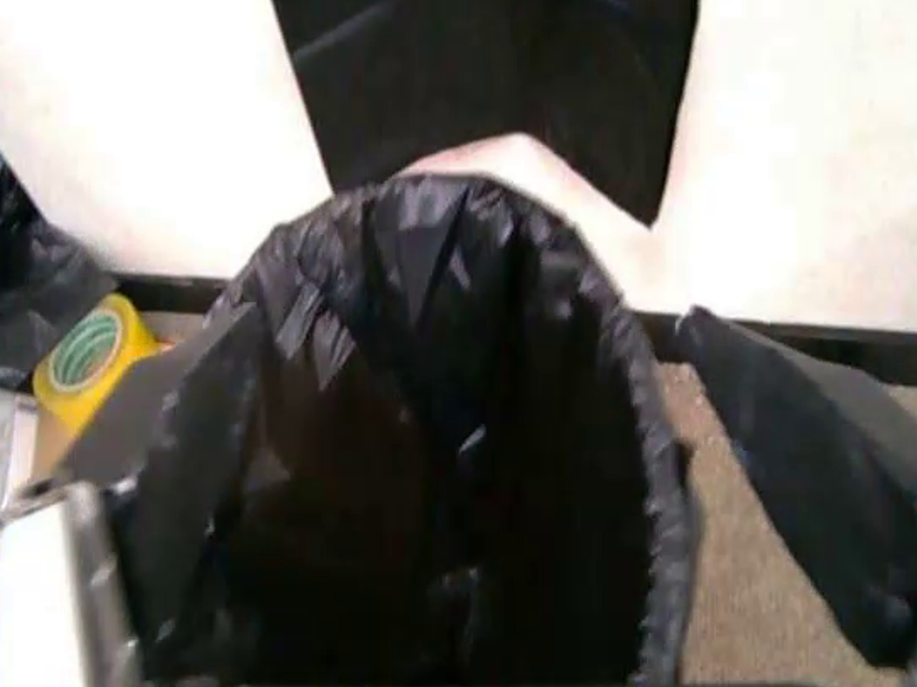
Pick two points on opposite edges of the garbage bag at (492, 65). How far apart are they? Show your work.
Real span ≈ 25.5 cm
Edge pixels: (294, 65), (686, 65)
Span in pixels = 686 − 294 = 392 px
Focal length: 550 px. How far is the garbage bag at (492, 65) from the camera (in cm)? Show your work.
Distance from the camera = focal length × real span / span in pixels = 550 × 25.5 / 392 = 35.8 cm
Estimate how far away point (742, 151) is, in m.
0.416
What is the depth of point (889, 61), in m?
0.353
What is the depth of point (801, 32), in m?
0.358
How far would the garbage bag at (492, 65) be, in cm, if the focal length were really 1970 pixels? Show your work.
Distance from the camera = focal length × real span / span in pixels = 1970 × 25.5 / 392 = 128.2 cm
